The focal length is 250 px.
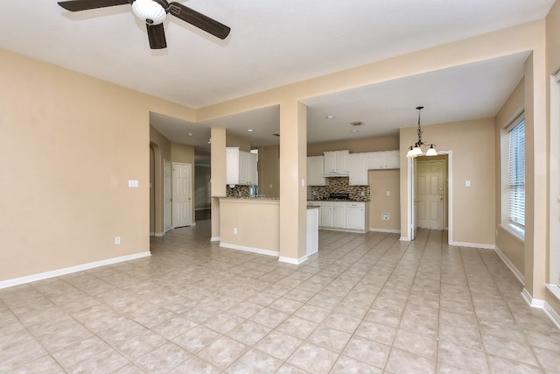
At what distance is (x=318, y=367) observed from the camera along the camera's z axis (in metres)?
1.69

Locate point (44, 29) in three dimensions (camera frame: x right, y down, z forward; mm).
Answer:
(-2513, -1678, 2693)

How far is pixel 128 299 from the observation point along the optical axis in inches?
108

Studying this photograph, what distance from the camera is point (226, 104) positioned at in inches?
192

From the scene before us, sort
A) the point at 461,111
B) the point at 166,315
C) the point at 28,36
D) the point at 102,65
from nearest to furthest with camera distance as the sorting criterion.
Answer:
the point at 166,315
the point at 28,36
the point at 102,65
the point at 461,111

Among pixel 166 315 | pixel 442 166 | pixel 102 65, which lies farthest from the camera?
pixel 442 166

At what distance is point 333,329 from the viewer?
2154 millimetres

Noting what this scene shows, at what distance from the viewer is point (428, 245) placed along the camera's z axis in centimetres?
531

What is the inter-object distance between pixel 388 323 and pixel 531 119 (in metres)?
2.52

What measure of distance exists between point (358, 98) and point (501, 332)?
3.21 metres

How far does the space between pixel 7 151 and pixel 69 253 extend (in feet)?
4.97

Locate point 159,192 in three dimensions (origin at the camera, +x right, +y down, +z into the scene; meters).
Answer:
(-3.20, 0.14, 6.73)

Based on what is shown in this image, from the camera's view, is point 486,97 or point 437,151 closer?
point 486,97

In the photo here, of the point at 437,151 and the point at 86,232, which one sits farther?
the point at 437,151

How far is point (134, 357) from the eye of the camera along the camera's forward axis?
1.79 meters

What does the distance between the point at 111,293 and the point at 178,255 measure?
66.4 inches

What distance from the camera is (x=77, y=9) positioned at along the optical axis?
1945 mm

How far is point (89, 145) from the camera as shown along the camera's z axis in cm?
383

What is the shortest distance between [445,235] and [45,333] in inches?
300

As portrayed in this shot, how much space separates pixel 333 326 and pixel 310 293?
702 mm

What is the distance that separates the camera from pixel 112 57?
3.27 meters

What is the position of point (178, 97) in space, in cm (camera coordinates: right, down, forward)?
(-190, -166, 471)

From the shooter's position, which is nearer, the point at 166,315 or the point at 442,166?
the point at 166,315
